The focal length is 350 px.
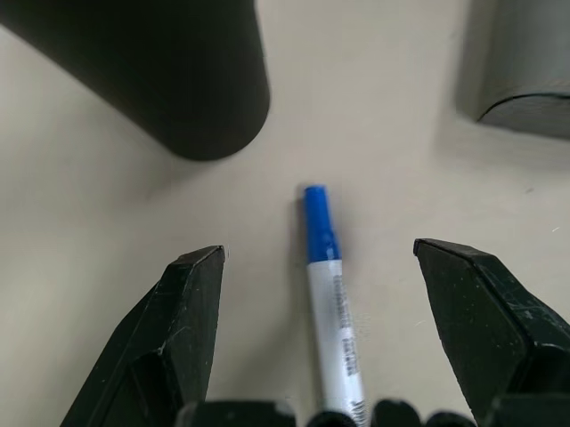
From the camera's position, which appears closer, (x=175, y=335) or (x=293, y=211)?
(x=175, y=335)

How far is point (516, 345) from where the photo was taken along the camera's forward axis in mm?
62

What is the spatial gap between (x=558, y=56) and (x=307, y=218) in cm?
12.3

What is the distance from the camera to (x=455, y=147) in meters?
0.15

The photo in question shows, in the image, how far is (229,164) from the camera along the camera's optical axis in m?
0.17

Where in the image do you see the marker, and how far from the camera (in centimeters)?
(327, 294), 13.6 centimeters

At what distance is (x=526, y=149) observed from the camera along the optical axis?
0.501 feet

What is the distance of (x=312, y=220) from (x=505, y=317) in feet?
0.29

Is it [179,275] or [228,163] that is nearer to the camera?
[179,275]

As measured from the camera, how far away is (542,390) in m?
0.06

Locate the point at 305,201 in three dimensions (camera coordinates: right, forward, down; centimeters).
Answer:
(0.9, 15.3, -0.6)

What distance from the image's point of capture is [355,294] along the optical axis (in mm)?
142

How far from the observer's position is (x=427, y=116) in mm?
159

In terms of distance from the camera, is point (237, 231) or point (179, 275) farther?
point (237, 231)

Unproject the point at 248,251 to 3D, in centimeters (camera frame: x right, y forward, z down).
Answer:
(-1.6, 15.3, 1.6)

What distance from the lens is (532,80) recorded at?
0.468 ft

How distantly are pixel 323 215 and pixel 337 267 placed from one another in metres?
0.02

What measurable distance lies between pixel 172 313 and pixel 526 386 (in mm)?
65
